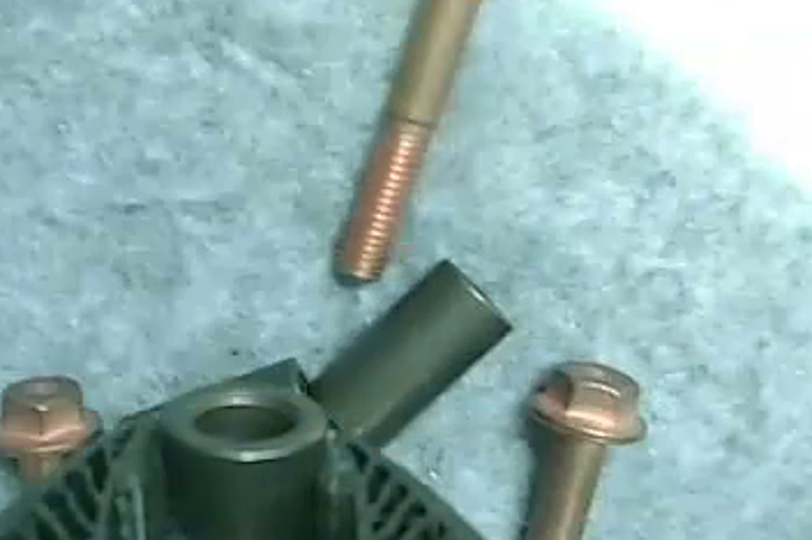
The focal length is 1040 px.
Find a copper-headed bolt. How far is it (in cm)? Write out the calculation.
Location: (47, 423)
Endpoints: (7, 455), (78, 385)
Span in pixels = √((78 - 7)² + (455 - 385)²) = 100 px
True span ≈ 1.7 cm
Depth = focal length × true span / span in pixels = 1040 × 1.7 / 100 = 17.7 cm
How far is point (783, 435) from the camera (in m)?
0.193
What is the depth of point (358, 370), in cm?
17.9
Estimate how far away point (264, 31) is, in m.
0.183
